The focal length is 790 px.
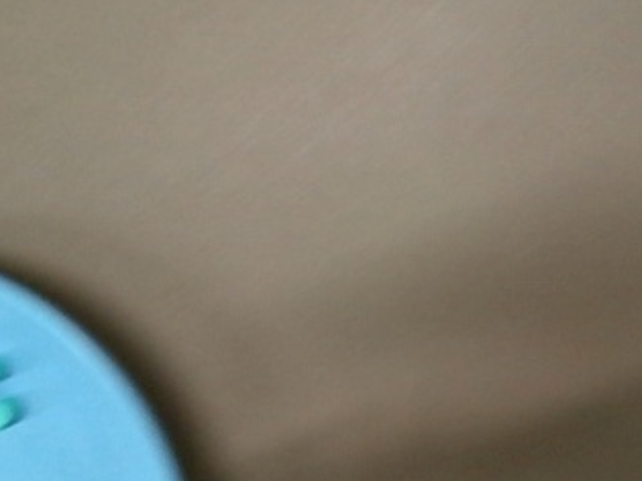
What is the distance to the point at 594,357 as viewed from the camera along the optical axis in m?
0.241

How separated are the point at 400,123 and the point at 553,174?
1.96 inches

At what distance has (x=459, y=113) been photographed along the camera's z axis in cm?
24.2

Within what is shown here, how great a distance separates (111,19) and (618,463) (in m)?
0.215

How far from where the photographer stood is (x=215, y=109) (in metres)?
0.256

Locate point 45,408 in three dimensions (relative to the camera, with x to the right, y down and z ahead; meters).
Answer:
(-0.091, 0.056, 0.270)

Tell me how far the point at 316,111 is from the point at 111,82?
0.222ft

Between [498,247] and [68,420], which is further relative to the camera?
[68,420]

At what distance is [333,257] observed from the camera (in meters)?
0.253

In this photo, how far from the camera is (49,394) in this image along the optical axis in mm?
269

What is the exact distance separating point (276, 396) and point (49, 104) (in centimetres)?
12.0

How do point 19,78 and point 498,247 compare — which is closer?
point 498,247

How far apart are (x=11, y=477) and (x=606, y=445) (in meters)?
0.198

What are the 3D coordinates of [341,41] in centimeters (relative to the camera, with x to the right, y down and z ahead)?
(0.7, -6.2, 24.6)

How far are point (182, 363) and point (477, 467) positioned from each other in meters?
0.103

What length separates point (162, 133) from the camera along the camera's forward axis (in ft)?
0.853

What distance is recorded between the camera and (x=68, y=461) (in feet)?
0.888

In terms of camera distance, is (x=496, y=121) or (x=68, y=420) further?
(x=68, y=420)

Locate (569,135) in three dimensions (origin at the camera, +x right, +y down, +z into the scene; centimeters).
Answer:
(7.6, -3.2, 23.6)

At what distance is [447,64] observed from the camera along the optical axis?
0.241 metres

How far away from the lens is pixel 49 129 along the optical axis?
26.7cm
